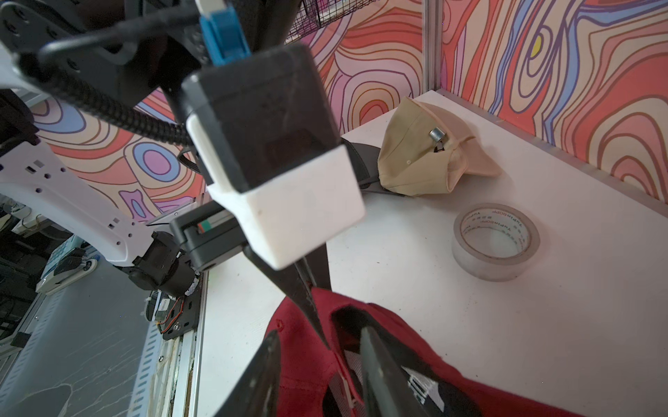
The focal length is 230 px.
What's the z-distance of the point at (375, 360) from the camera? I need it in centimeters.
7.8 centimetres
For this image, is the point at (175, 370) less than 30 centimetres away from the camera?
nope
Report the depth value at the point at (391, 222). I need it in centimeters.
45.0 centimetres
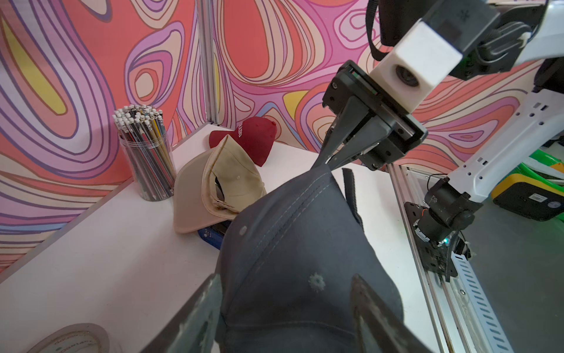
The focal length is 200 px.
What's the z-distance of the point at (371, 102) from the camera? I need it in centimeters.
18.3 centimetres
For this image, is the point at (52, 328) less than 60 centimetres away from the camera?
yep
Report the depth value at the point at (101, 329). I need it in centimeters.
25.2 centimetres
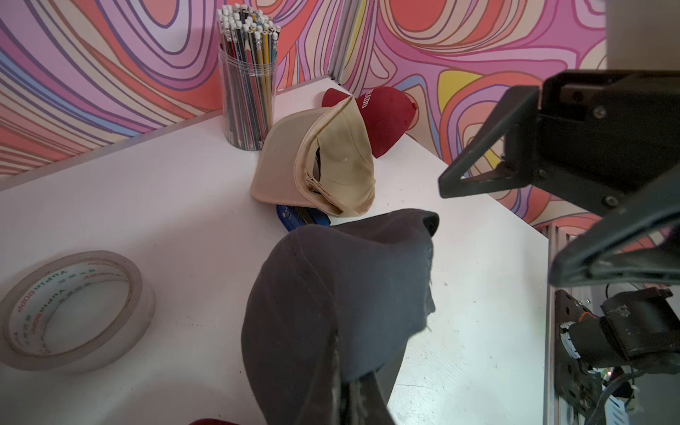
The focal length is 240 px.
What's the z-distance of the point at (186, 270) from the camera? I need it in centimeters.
30.1 centimetres
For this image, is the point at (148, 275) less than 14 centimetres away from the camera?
nope
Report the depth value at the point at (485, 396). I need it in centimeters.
31.7 centimetres
